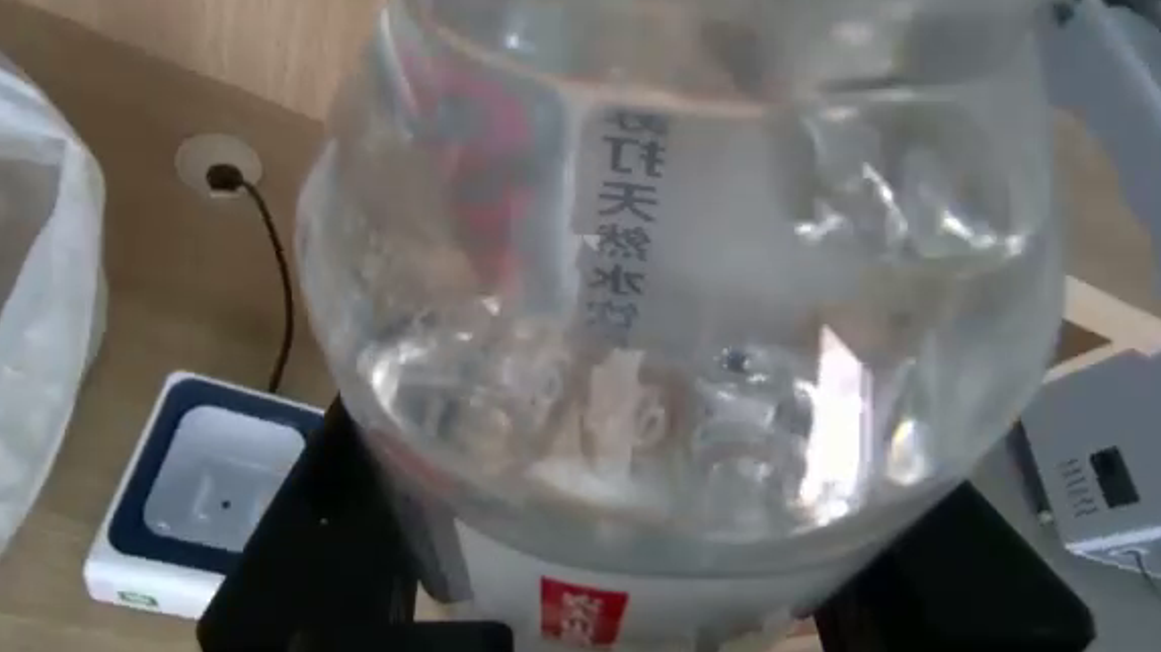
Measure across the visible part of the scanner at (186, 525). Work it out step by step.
True size ≈ 12.1 cm
Edge pixels: (149, 610), (247, 390)
Apparent size = √((247 − 149)² + (610 − 390)²) = 241 px
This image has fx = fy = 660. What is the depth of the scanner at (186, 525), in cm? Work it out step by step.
Distance = focal length × true size ÷ apparent size = 660 × 12.1 ÷ 241 = 33.1 cm
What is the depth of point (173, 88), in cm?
49.6
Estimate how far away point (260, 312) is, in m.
0.45
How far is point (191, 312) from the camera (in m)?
0.43
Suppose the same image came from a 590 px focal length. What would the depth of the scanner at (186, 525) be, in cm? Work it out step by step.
Distance = focal length × true size ÷ apparent size = 590 × 12.1 ÷ 241 = 29.6 cm
